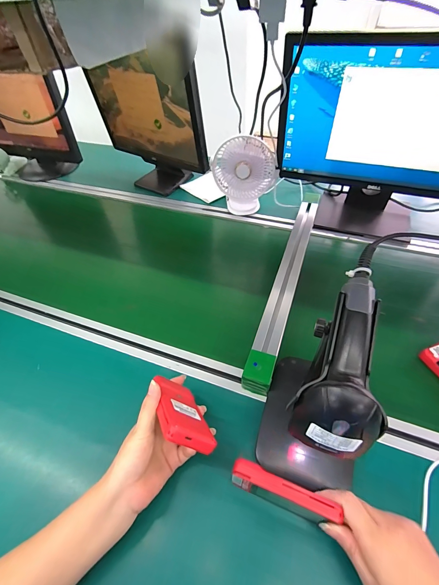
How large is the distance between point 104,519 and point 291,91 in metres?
0.730

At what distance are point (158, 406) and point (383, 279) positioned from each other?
566mm

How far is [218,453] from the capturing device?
16.00 inches

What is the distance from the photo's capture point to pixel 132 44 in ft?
1.133

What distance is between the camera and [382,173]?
634 mm

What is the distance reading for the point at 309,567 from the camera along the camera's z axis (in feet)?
1.086

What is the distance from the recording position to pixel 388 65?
473 millimetres

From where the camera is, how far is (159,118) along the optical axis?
0.722 metres

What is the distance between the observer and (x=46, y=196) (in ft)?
3.352

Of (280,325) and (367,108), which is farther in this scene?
(367,108)

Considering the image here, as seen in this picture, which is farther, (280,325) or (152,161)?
(152,161)

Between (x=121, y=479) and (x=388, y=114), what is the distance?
0.732 metres

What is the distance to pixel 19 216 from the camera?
119.7cm

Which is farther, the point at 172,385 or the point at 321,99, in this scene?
the point at 321,99

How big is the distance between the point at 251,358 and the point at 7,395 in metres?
0.399

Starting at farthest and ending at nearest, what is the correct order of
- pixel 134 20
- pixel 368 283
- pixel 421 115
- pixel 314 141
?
1. pixel 314 141
2. pixel 421 115
3. pixel 134 20
4. pixel 368 283

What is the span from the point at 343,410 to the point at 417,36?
1.881 feet

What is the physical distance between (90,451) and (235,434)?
0.688 ft

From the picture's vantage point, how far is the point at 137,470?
305 mm

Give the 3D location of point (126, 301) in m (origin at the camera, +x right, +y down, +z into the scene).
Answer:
(-0.485, 0.049, 1.469)

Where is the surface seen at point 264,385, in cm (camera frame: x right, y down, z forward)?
(6.4, 13.3, 40.3)

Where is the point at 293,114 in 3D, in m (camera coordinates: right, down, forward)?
(0.155, -0.374, 0.591)

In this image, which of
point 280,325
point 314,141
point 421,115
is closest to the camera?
point 280,325
